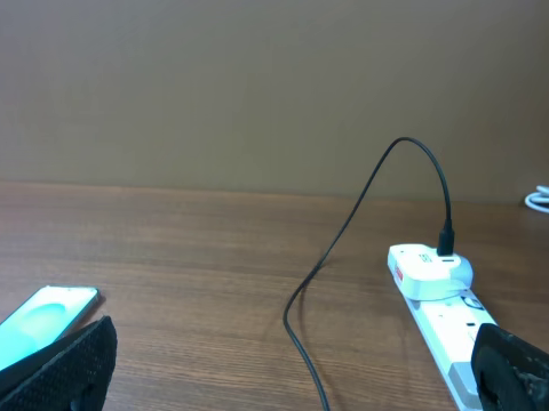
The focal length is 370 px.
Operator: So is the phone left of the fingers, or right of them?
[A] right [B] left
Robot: B
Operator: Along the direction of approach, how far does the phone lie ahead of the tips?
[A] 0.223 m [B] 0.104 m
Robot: A
